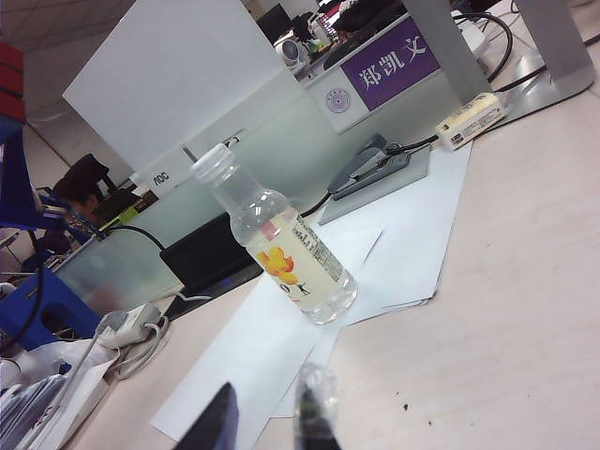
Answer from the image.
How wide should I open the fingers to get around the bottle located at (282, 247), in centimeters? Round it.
6
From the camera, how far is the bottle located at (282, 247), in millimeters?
397
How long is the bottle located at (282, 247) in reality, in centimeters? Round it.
20
